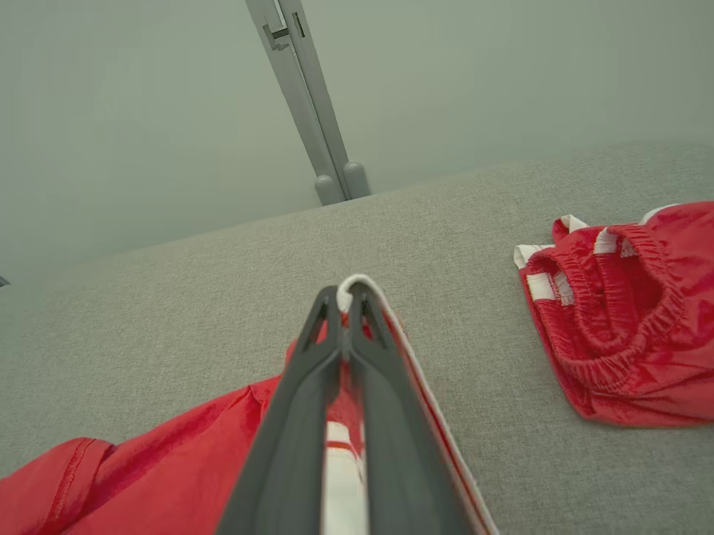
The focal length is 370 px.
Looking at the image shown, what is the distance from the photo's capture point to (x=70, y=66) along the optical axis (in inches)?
20.71

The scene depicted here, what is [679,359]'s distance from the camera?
18.2 cm

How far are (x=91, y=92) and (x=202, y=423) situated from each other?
0.611 meters

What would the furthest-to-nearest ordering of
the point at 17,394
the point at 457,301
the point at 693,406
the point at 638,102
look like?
the point at 638,102, the point at 17,394, the point at 457,301, the point at 693,406

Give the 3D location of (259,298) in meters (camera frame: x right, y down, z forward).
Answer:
(-0.089, 0.028, 0.327)

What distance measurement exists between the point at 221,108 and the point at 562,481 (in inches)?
25.15

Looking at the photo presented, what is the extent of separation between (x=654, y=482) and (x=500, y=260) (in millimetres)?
164

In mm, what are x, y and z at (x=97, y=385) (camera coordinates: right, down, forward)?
(-227, 104, 302)

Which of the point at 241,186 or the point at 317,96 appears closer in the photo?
the point at 317,96

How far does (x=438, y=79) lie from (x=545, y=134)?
8.86 inches

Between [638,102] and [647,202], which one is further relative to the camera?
[638,102]

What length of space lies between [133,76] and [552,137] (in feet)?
2.328

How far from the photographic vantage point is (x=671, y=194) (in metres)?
0.315

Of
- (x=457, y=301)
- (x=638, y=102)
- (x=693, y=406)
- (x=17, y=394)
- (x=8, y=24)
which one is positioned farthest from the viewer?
(x=638, y=102)

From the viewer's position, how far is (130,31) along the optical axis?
1.637 feet

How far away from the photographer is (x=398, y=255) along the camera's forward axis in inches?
12.89

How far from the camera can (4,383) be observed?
33.4cm

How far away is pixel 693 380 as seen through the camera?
185 mm

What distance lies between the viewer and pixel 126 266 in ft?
1.425

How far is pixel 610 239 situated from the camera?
9.54 inches

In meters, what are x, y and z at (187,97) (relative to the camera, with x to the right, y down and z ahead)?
(-0.276, -0.278, 0.574)

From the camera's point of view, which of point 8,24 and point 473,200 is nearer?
point 473,200

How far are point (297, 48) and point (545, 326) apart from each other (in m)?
0.519
